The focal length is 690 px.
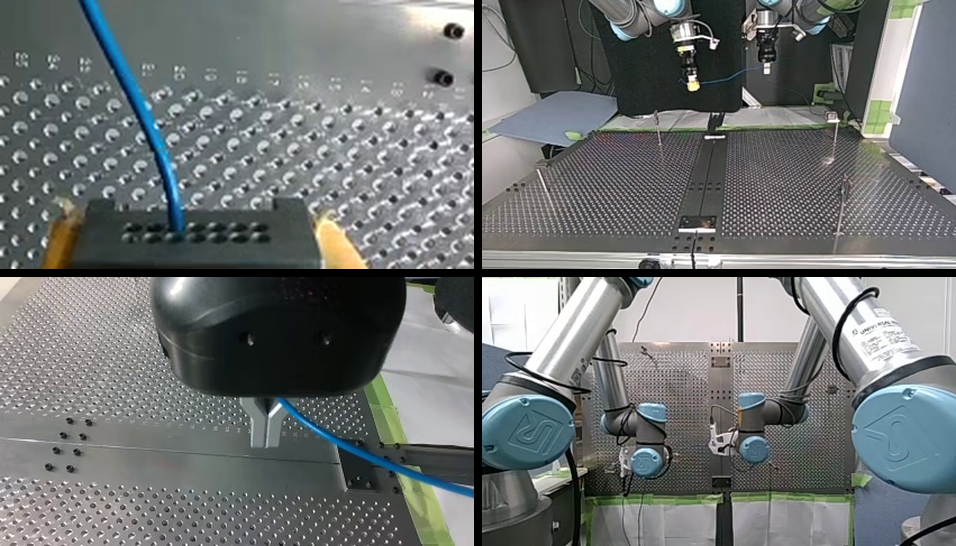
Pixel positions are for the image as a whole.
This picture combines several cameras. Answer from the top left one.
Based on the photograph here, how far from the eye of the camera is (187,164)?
0.46 metres

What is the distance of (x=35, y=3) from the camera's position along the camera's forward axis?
41.9cm

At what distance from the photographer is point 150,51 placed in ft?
1.42

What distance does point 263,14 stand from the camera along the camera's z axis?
1.417ft

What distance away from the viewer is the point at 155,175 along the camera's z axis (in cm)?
45.8

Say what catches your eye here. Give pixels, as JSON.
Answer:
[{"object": "connector", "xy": [198, 242]}, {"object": "blue cable", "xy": [109, 49]}]

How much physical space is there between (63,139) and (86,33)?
0.233 ft

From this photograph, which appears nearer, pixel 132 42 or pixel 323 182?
pixel 132 42

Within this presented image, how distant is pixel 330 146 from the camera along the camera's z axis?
46.1 centimetres

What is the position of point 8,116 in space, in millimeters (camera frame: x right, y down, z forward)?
(-147, -12, 438)

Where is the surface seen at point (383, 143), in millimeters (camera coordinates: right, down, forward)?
(95, 6, 463)

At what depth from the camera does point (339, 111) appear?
45.4 centimetres

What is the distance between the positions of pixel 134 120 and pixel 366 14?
6.31 inches

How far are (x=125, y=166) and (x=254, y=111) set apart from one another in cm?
9.2

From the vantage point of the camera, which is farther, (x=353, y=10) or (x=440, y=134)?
(x=440, y=134)

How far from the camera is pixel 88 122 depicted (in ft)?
1.45

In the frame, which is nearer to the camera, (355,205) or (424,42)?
(424,42)

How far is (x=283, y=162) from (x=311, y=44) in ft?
0.26
